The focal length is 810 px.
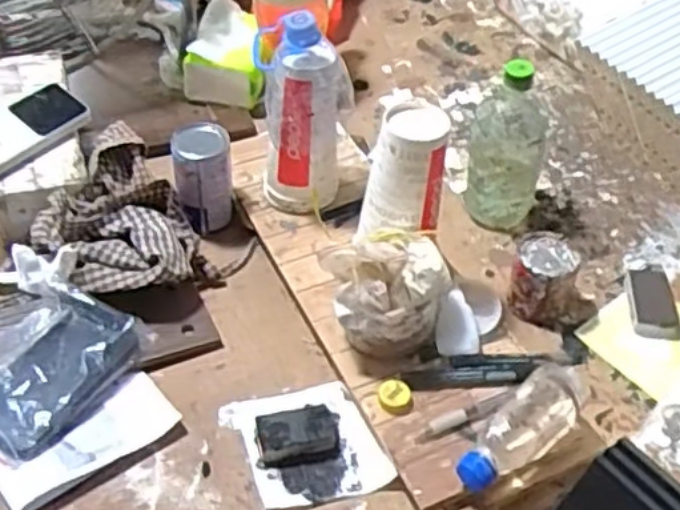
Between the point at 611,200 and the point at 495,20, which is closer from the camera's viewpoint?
the point at 611,200

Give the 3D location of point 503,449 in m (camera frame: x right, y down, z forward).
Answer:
(0.143, 0.170, 0.711)

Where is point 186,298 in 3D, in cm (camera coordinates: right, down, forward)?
(-17.0, 4.9, 89.2)

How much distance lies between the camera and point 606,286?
945 millimetres

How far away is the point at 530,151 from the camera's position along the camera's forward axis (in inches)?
37.60

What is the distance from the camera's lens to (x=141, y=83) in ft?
4.012

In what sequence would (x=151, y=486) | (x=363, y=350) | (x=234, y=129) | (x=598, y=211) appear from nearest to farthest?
(x=151, y=486) → (x=363, y=350) → (x=598, y=211) → (x=234, y=129)

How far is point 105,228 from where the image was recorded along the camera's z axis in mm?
864

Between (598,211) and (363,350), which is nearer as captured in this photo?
(363,350)

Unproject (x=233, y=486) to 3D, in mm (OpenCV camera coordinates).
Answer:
(-99, 214, 743)

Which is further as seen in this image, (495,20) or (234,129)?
(495,20)

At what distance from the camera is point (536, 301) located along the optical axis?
87.6 centimetres

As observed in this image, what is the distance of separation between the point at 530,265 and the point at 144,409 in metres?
0.426

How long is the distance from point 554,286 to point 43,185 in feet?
1.899

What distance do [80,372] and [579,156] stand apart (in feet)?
2.329

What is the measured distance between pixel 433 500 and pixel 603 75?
0.644m

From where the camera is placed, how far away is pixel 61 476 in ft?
2.358

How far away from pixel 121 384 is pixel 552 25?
835 millimetres

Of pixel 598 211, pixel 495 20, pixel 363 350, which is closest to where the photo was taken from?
pixel 363 350

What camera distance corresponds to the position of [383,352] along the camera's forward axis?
0.815 m

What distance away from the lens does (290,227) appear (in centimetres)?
95.8

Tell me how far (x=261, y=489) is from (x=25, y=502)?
0.209 m

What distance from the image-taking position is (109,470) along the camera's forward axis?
735 mm
